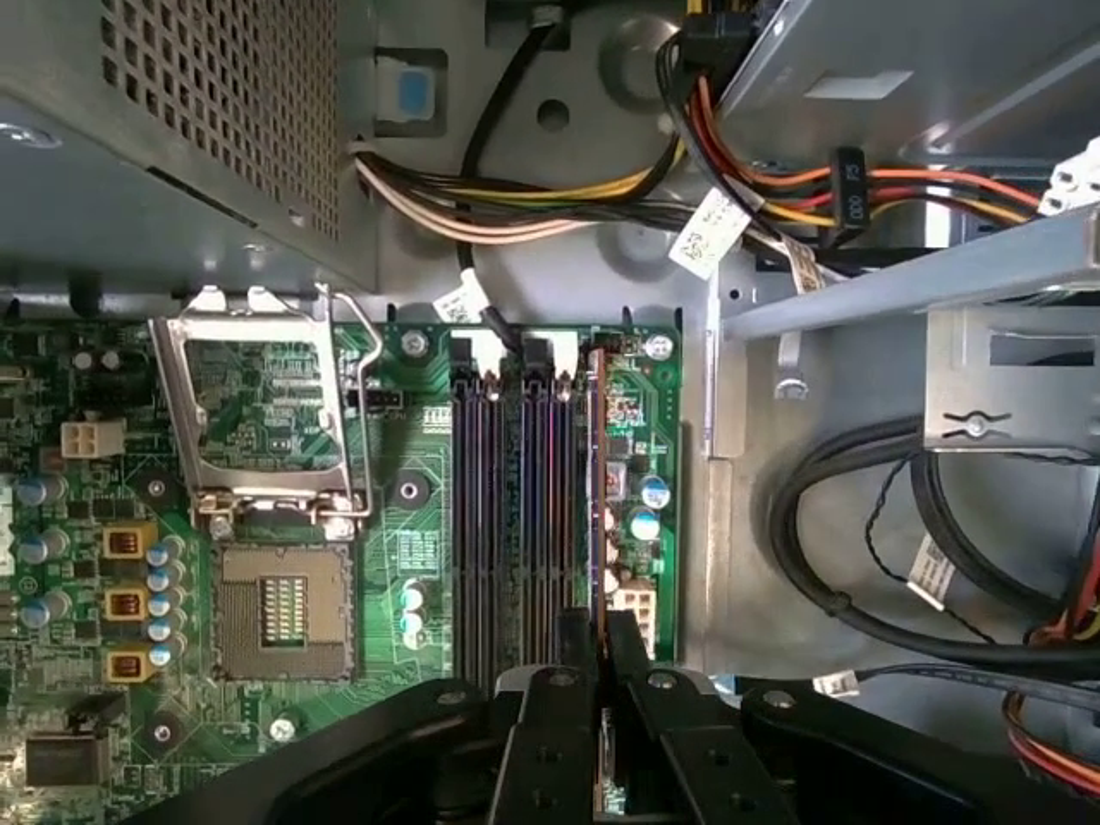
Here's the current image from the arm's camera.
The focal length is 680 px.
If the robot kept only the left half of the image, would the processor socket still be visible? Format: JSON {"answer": "yes"}
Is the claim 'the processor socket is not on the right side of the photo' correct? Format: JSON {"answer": "yes"}
